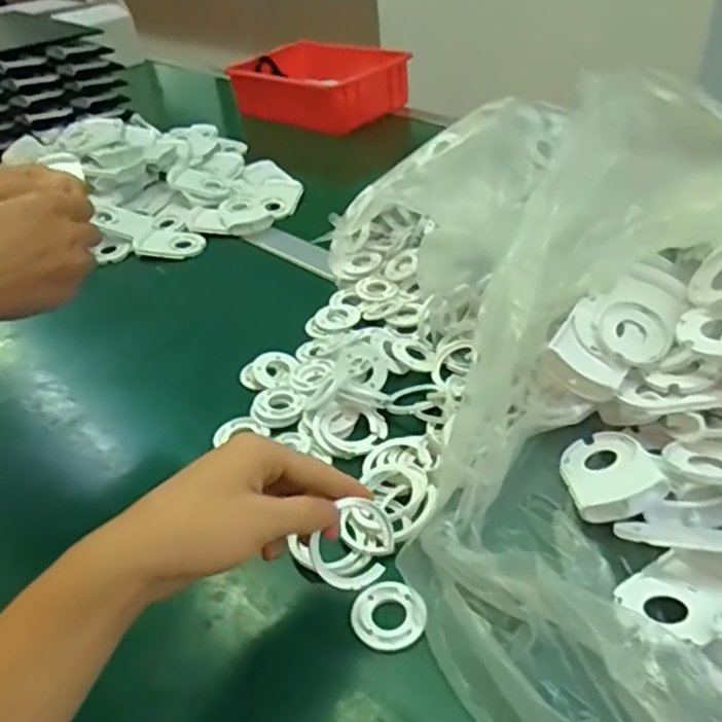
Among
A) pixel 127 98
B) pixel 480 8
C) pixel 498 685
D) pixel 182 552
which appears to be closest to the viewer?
pixel 182 552

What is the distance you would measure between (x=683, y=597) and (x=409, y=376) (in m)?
0.29

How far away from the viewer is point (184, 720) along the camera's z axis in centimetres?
39.9

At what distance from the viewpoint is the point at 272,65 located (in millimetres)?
1314

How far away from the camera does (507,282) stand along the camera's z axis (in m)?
0.49

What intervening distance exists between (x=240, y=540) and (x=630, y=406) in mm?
309

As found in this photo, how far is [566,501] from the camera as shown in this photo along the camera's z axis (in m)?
0.47

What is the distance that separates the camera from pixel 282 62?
130.9 centimetres

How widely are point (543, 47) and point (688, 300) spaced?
1.46 metres

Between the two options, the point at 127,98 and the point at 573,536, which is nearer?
the point at 573,536

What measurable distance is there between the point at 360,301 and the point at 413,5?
1266 millimetres

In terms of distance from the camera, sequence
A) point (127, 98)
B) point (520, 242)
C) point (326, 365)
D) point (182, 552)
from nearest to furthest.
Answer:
point (182, 552), point (520, 242), point (326, 365), point (127, 98)

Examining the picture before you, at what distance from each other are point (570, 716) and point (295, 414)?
1.015 feet

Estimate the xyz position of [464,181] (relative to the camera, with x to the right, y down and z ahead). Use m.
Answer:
(0.102, -0.178, 0.669)

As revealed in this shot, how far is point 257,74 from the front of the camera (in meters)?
1.29

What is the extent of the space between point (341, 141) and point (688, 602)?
1.07m

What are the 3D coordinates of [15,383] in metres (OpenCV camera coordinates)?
(-0.331, 0.021, 0.648)

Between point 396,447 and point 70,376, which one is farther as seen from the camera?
point 70,376

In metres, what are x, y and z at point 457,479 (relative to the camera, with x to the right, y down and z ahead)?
(0.065, 0.081, 0.459)

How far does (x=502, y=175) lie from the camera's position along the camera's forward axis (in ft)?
2.24

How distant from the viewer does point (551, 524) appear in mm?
456

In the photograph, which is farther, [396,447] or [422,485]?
[396,447]

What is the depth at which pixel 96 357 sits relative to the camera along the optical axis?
0.67m
